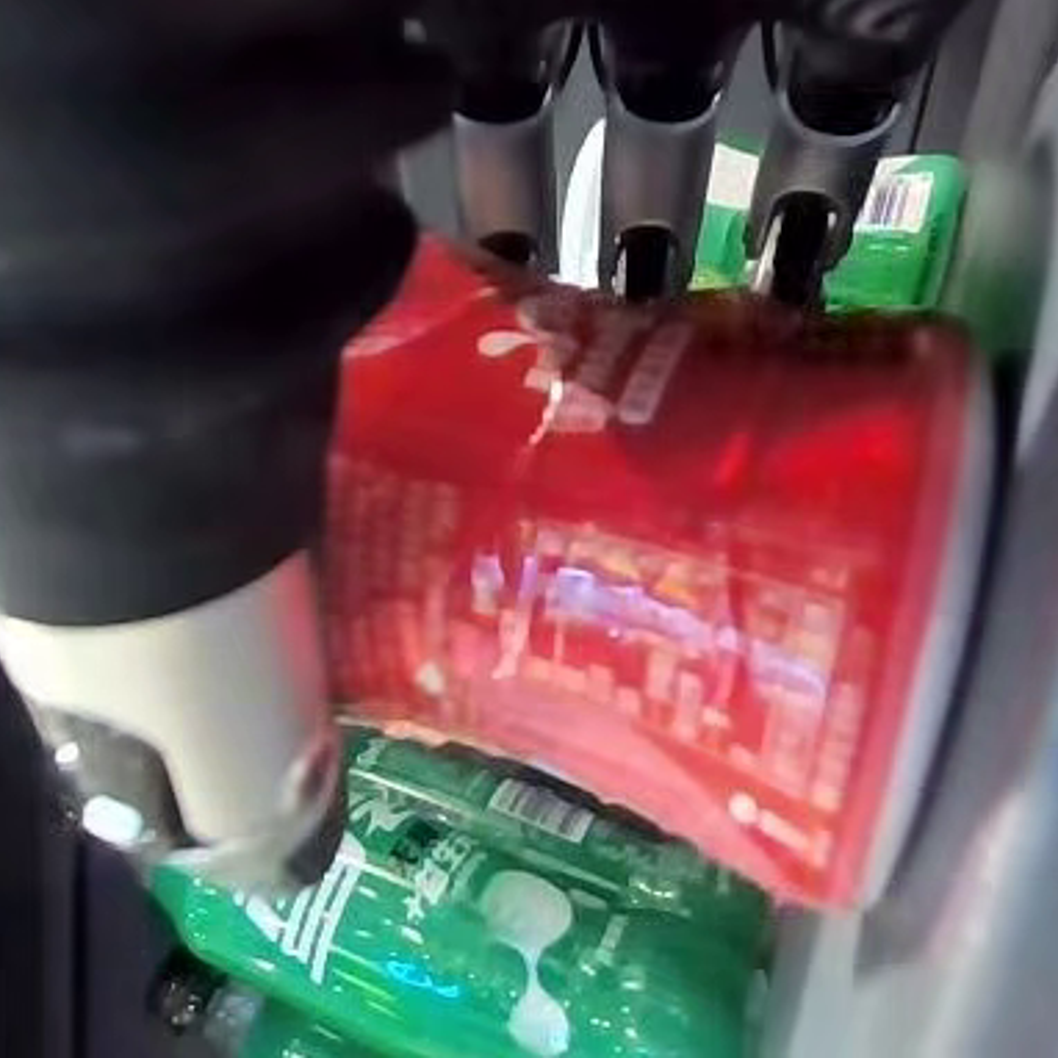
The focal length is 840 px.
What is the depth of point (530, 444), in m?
0.091
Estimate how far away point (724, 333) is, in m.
0.096
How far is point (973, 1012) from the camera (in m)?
0.067
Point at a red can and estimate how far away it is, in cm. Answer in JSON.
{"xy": [652, 552], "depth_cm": 8.5}
